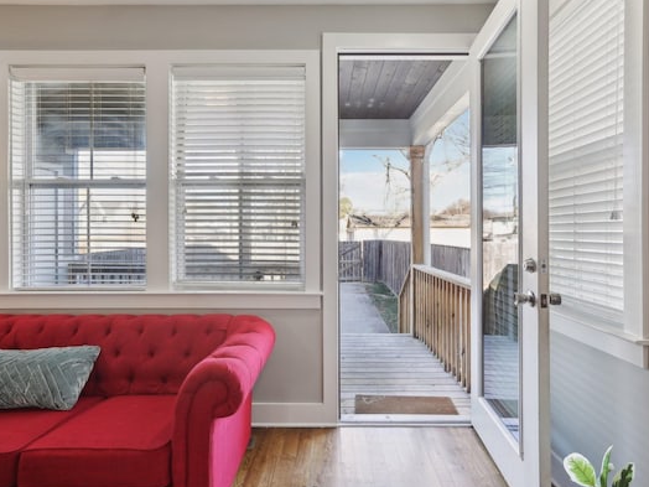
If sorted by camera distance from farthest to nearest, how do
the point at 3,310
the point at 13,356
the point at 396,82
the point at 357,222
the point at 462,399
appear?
the point at 357,222 > the point at 396,82 > the point at 462,399 > the point at 3,310 > the point at 13,356

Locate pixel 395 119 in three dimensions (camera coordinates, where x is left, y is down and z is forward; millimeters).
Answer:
(-913, -1603, 5619)

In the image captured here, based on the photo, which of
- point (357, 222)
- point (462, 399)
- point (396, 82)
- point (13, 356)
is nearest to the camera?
point (13, 356)

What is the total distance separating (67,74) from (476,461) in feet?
10.5

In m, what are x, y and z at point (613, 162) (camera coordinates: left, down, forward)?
(-1.07, -0.30, 1.64)

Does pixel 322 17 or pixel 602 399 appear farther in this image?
pixel 322 17

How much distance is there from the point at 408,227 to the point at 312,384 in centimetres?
339

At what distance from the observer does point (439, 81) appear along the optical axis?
4192 mm

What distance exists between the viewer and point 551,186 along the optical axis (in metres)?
2.06

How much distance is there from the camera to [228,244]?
8.71 ft

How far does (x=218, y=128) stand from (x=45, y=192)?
45.1 inches

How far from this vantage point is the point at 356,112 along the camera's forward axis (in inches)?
207

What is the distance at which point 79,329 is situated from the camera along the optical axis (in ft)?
7.38

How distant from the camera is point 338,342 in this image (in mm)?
2680

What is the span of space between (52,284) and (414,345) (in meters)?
3.74

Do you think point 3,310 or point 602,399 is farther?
point 3,310

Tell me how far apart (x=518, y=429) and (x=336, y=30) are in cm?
234

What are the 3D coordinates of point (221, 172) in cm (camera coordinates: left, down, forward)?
(64, -44, 264)

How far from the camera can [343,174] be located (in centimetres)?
578

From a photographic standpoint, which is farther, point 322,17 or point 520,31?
point 322,17

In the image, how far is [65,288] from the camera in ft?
8.49

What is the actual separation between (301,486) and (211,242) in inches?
56.5

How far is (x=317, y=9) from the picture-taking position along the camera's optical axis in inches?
103
